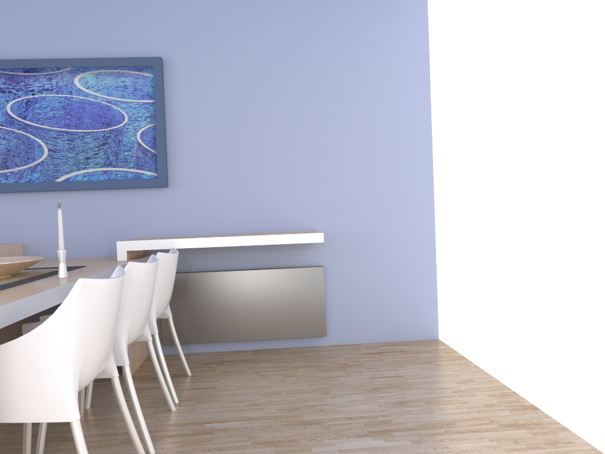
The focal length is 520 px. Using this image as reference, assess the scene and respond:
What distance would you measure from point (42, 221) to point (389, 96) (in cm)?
263

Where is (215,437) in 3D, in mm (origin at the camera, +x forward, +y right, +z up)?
(2291, -378, -921)

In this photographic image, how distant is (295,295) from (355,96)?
150cm

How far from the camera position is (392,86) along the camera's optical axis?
12.6 ft

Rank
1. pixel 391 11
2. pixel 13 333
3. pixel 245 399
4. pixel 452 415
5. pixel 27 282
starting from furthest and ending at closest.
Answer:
pixel 391 11 > pixel 13 333 > pixel 245 399 > pixel 452 415 > pixel 27 282

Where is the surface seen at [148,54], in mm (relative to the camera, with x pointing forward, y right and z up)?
(3702, -1092, 1217)

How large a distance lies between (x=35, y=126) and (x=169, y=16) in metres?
1.20

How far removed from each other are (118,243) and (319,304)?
1.43 m

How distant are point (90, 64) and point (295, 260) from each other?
197 cm

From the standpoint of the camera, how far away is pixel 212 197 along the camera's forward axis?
3.75 meters

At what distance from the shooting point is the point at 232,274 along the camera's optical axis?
12.1 feet

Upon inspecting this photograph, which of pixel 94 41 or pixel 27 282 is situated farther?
pixel 94 41

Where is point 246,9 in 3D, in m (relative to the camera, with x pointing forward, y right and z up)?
(3.75, -0.40, 1.56)

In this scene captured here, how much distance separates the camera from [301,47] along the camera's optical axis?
378 cm

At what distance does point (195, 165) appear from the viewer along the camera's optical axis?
3740 millimetres

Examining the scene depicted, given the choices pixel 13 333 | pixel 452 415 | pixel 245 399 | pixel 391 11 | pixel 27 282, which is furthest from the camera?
pixel 391 11

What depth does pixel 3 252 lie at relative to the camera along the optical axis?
3387 mm

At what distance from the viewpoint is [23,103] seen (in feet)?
11.7

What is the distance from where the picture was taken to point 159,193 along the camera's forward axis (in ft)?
12.2

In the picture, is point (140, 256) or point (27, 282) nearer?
point (27, 282)

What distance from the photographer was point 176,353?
3754 millimetres

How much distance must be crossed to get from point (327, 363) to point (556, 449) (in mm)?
1562

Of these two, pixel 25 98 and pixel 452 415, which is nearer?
pixel 452 415
